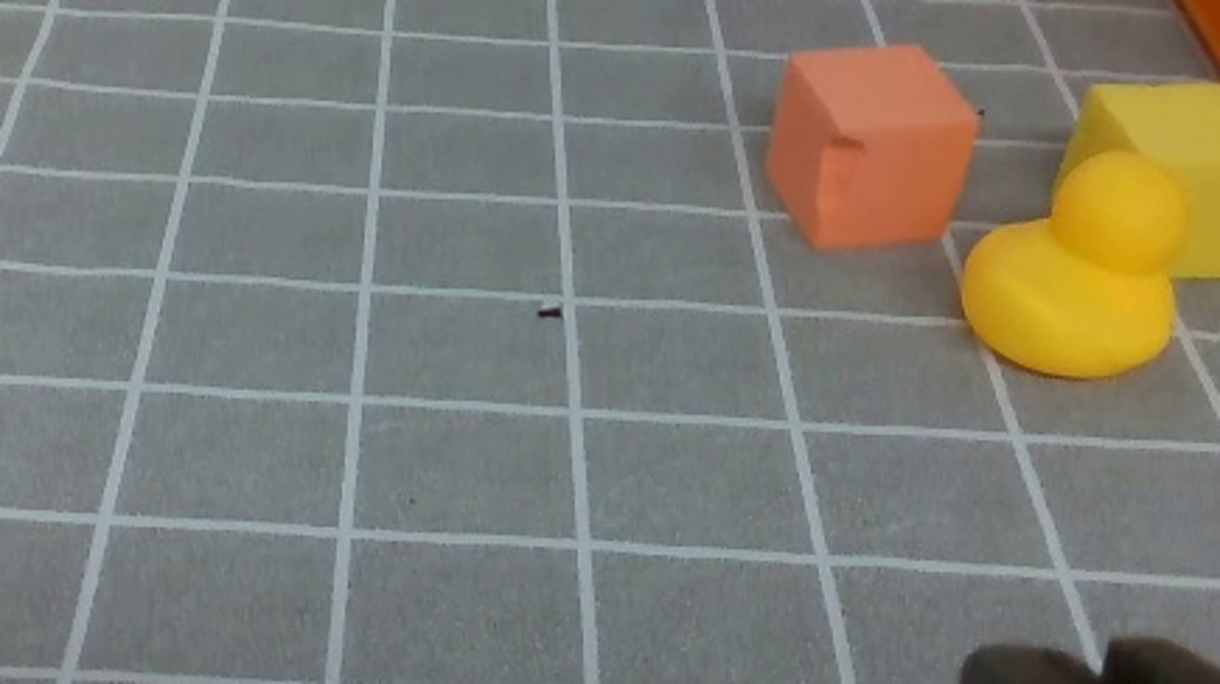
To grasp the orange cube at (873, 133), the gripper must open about 5.7 centimetres.
